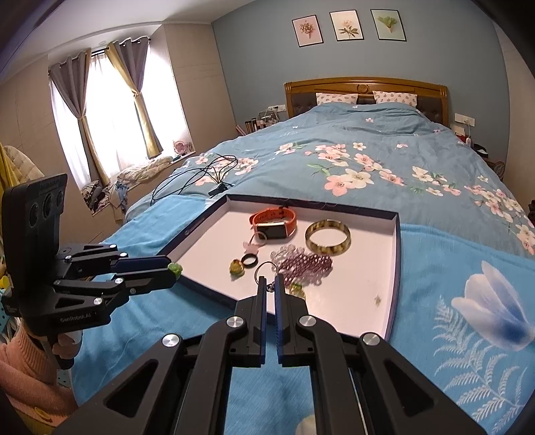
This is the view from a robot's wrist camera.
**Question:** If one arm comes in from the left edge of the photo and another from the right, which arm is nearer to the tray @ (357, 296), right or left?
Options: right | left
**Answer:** right

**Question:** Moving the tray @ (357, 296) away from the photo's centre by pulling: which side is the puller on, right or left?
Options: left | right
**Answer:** right

